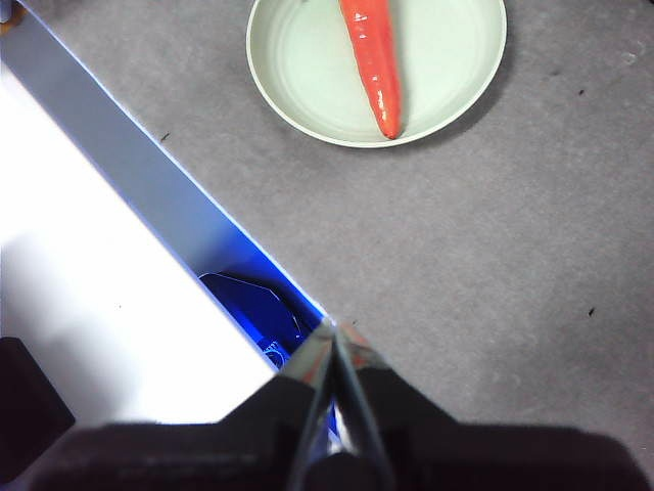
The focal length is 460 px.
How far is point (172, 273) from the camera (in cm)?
34.8
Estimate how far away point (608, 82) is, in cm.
34.5
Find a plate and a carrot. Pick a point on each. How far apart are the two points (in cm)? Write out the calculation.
Plate: pixel (448, 40), depth ≈ 36.9 cm
Carrot: pixel (366, 15), depth ≈ 34.7 cm
Gap across the image ≈ 6.7 cm
Depth gap = 36.9 - 34.7 = 2.2 cm
Straight-line distance = sqrt(gap across the image^2 + depth gap^2) = sqrt(6.7^2 + 2.2^2) = 7.1 cm
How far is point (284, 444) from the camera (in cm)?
6.2
